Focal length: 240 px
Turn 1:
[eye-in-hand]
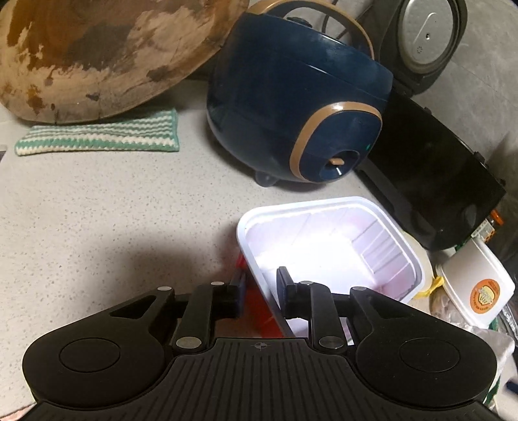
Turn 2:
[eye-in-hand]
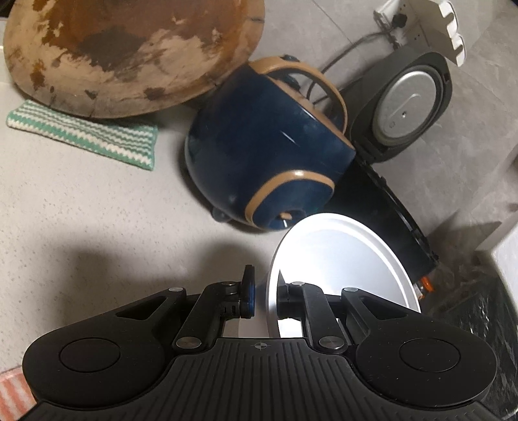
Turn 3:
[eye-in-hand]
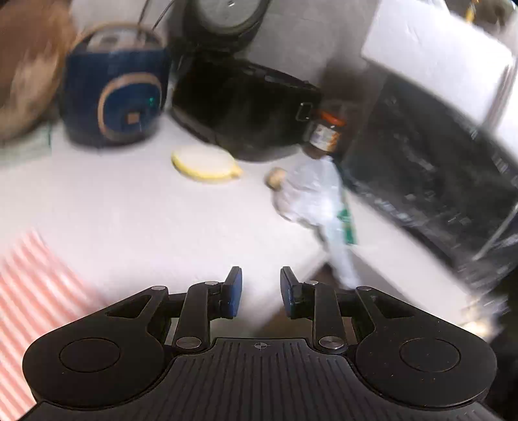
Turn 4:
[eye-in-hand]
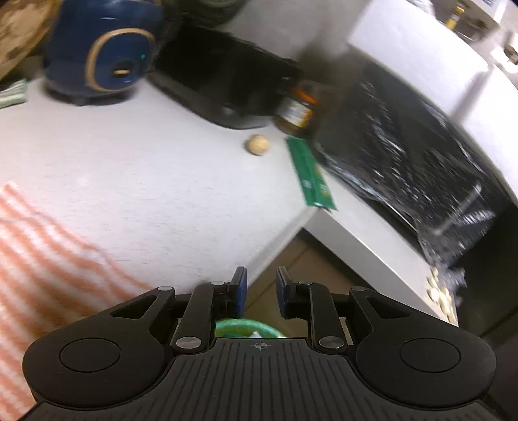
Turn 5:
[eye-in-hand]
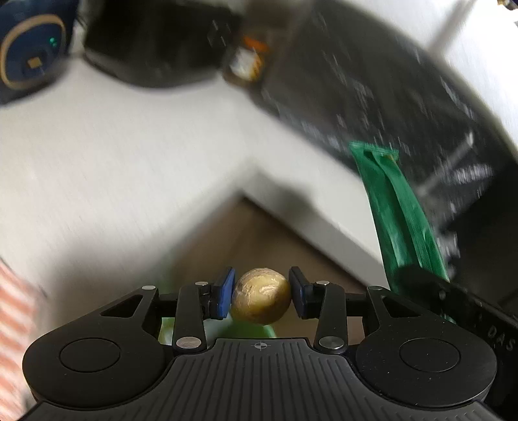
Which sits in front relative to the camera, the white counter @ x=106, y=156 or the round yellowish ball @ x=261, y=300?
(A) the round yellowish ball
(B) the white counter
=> A
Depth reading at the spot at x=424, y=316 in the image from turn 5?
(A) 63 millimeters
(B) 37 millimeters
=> A
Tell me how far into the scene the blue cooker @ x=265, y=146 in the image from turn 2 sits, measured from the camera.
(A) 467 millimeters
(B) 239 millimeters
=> B
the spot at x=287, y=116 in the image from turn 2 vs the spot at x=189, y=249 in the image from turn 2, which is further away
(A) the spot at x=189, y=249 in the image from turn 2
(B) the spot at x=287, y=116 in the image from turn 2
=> A
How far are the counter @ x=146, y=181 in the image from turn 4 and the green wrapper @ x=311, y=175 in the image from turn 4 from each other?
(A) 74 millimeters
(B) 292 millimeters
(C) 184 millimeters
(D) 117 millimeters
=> B
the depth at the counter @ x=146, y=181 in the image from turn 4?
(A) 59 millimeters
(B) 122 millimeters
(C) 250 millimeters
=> C
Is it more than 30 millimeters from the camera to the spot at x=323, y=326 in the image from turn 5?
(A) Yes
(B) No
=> A
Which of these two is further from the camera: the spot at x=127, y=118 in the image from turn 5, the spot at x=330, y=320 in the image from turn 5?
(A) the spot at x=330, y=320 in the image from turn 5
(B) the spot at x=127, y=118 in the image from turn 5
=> B
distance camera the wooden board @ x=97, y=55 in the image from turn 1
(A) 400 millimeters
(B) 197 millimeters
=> B
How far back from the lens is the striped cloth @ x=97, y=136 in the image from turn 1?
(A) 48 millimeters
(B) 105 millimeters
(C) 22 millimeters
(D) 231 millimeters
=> D
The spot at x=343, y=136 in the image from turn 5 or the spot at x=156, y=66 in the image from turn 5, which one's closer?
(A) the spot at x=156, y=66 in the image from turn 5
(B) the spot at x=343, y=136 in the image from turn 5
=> A
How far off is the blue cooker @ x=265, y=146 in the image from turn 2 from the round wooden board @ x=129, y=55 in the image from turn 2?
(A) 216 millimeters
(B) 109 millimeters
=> A
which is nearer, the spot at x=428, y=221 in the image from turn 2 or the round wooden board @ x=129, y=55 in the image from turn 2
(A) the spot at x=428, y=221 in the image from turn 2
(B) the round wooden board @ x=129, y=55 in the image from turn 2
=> B
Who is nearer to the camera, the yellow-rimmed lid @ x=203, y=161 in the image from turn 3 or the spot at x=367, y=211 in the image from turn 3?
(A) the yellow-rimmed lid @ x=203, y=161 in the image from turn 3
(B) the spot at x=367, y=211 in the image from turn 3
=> A
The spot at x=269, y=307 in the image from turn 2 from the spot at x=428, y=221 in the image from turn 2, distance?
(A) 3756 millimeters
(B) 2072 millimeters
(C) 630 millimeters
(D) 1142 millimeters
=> C
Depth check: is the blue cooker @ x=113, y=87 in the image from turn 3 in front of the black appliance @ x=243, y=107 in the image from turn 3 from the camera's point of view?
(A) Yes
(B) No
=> A
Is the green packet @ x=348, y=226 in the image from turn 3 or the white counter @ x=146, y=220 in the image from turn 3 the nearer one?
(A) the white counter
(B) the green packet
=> A
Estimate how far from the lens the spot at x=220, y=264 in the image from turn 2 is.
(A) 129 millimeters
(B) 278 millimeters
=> B
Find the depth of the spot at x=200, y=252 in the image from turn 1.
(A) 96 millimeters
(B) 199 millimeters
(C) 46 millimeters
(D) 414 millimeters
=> B
